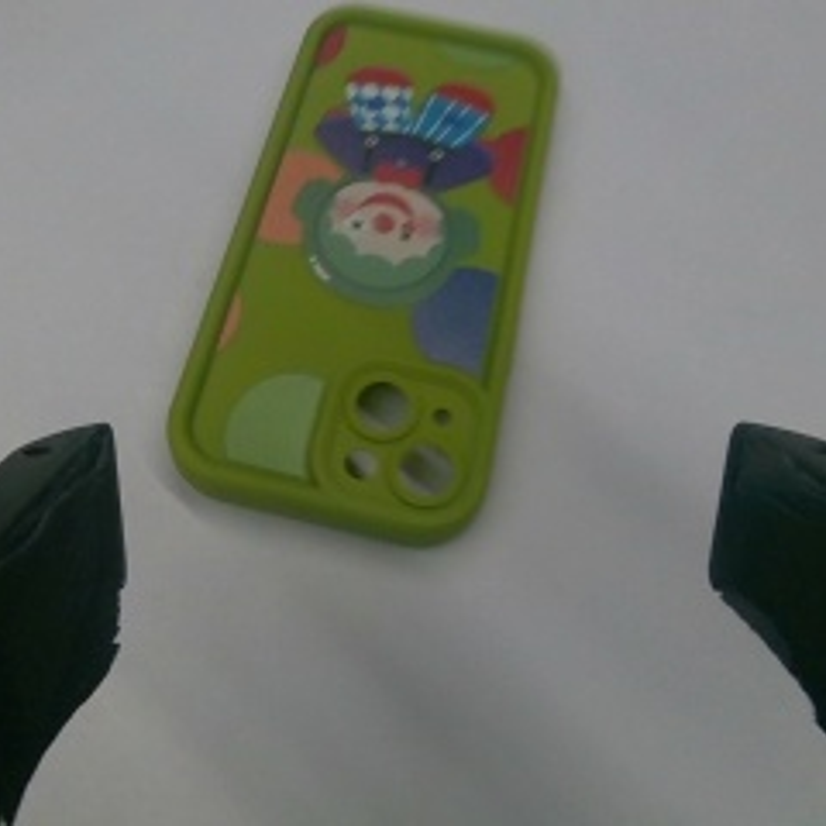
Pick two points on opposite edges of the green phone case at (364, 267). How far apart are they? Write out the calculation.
Actual size ~ 7.3 cm
Edge pixels: (234, 236), (518, 304)
Apparent size = sqrt((518 - 234)**2 + (304 - 236)**2) = 292 px
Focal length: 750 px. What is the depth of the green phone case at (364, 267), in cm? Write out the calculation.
Distance from the camera = focal length * actual size / apparent size = 750 * 7.3 / 292 = 18.8 cm
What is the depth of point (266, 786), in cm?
15.4
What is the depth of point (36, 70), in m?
0.221
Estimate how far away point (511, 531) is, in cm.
17.3
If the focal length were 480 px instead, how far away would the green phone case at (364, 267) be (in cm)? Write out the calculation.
Distance from the camera = focal length * actual size / apparent size = 480 * 7.3 / 292 = 12.0 cm
